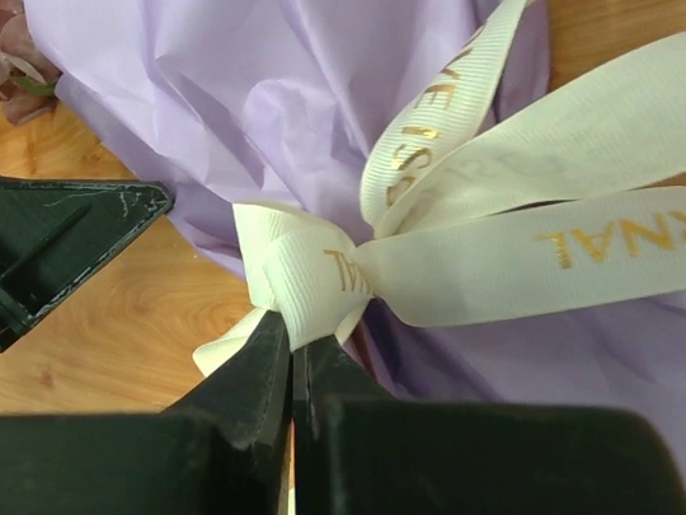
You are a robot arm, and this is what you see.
| the cream ribbon @ (524, 246) ↔ the spot at pixel (299, 171) distance | 8.2 cm |
| farther from camera (the spot at pixel (50, 191) vs the spot at pixel (670, 277)) | The spot at pixel (50, 191) |
| the cream ribbon @ (524, 246) depth from viewpoint | 14.3 cm |
| the spot at pixel (167, 164) depth from viewpoint | 23.2 cm |
| camera proximity the spot at pixel (665, 89) vs the spot at pixel (299, 171) | The spot at pixel (665, 89) |
| the spot at pixel (450, 190) observed depth | 15.8 cm |
